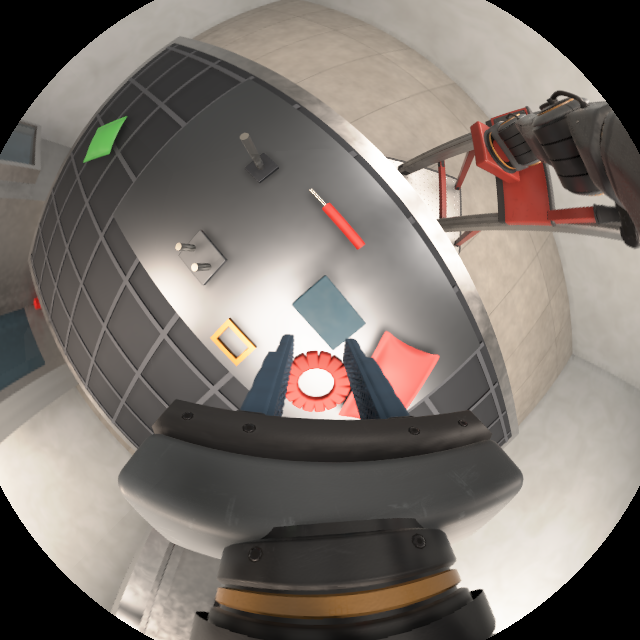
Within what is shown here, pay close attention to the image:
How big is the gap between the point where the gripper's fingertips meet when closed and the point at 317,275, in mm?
268

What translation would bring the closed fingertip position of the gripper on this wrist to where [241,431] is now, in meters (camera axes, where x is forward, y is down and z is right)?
(-0.145, 0.010, -0.025)

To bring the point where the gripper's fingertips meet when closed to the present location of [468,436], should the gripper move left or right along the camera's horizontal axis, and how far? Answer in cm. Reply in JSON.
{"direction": "right", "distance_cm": 5.7}

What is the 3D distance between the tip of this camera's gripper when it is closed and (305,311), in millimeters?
232

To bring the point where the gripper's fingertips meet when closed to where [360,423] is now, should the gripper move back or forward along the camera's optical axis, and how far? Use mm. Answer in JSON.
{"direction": "back", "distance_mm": 134}

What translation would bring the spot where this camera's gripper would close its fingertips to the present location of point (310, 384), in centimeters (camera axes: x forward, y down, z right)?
(29.9, 12.8, -2.2)

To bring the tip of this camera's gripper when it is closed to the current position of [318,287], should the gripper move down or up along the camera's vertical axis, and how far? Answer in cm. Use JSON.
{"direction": "up", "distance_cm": 9.1}

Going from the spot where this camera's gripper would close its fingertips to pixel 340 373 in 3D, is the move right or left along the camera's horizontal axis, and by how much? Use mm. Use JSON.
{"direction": "right", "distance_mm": 21}

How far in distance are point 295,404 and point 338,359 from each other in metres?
0.067

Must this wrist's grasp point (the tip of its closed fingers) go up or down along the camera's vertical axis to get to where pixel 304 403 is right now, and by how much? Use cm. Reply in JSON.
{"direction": "down", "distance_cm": 6.0}

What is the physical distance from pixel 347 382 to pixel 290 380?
5.6 centimetres

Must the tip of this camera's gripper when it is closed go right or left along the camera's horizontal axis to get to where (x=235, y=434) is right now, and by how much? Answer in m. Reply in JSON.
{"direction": "left", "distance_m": 0.027}

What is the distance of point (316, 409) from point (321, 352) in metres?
0.065

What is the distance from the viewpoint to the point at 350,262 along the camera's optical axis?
441 millimetres

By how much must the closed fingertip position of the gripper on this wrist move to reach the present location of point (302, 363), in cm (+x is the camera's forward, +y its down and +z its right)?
(-0.5, 1.4, -1.6)

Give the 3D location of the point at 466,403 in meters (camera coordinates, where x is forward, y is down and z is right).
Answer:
(0.583, 0.284, 0.498)

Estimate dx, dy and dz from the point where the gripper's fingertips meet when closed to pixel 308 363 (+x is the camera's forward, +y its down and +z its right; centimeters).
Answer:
(-0.5, 1.4, -1.0)

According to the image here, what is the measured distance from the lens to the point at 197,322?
1.515 feet

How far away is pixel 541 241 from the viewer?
4.091 feet

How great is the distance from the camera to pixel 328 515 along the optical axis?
3.6cm
